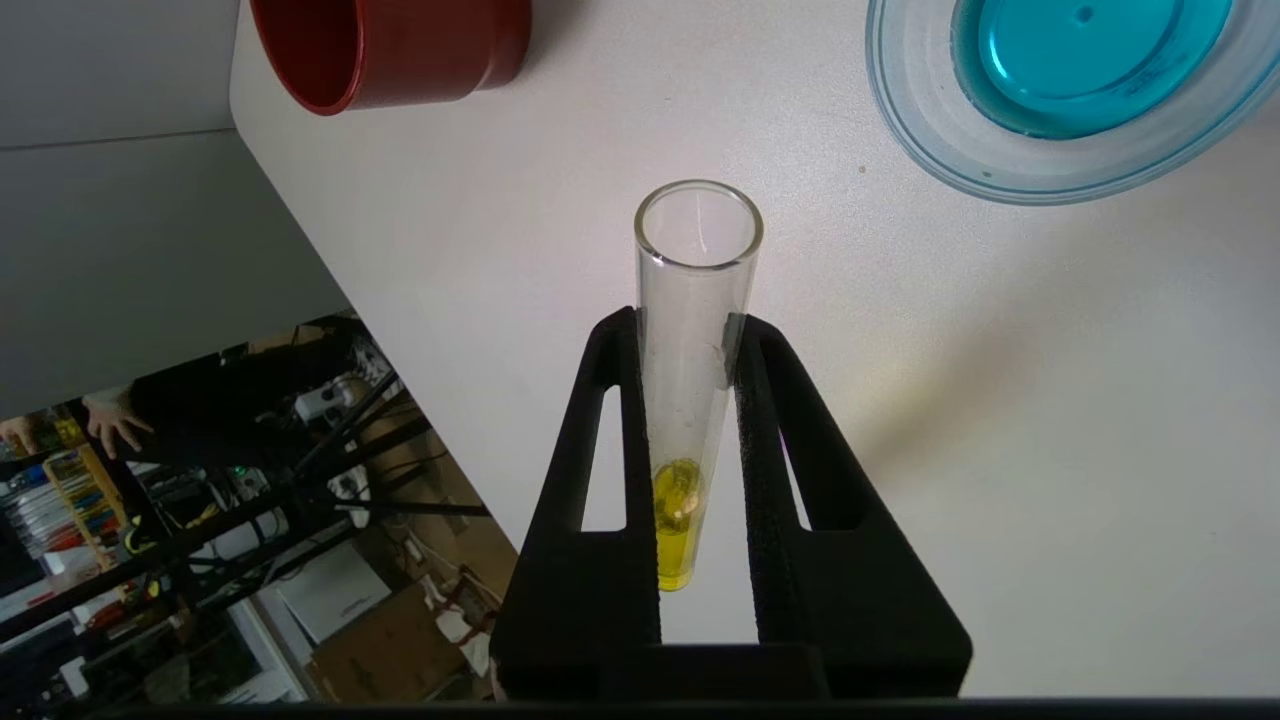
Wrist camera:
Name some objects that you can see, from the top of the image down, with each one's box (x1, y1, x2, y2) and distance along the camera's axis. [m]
1. red cup: [251, 0, 531, 115], 0.285 m
2. clear glass dish: [866, 0, 1280, 205], 0.190 m
3. cardboard box: [308, 584, 465, 704], 2.250 m

